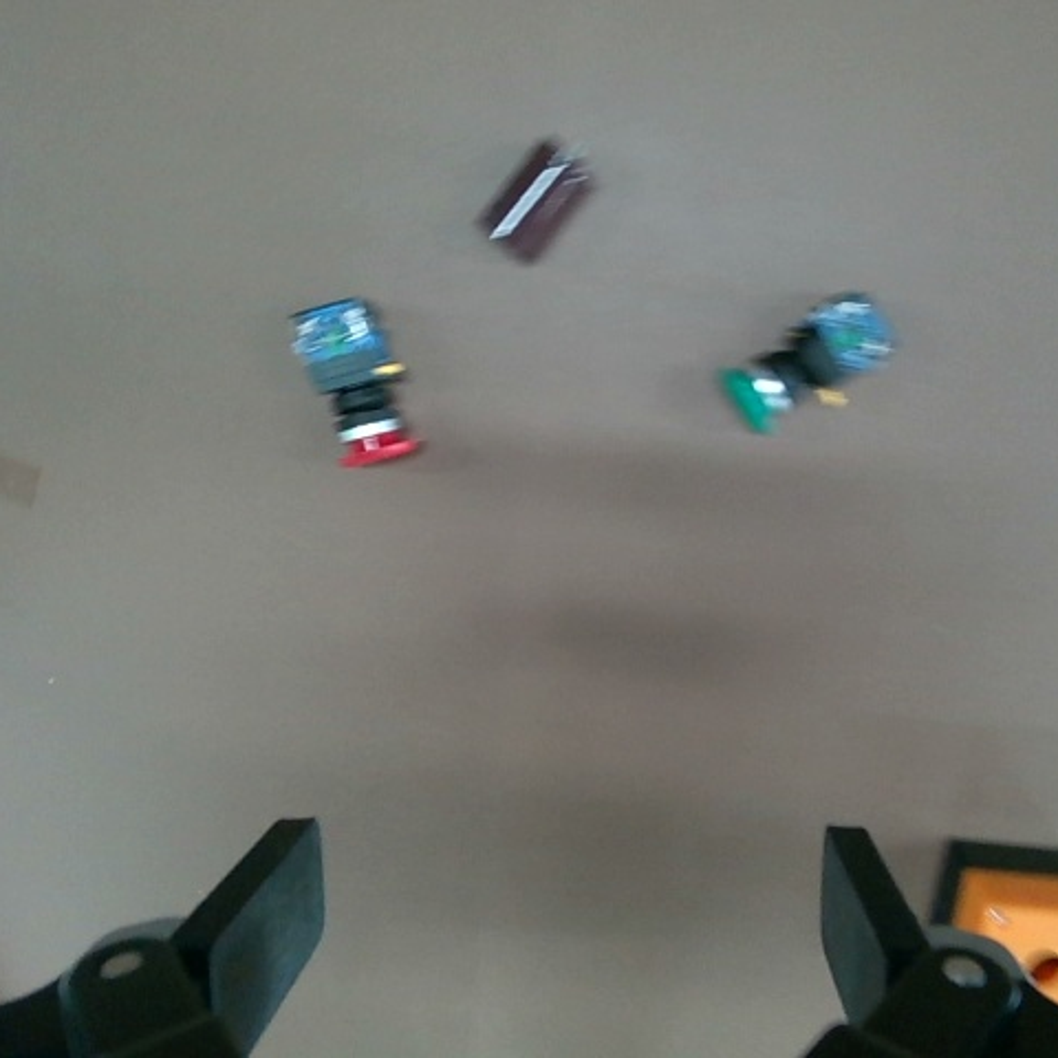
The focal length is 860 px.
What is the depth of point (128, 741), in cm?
48.9
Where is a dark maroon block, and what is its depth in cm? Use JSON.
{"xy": [549, 186], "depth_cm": 39.7}
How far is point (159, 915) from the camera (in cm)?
51.7
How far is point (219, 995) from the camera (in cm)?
11.4
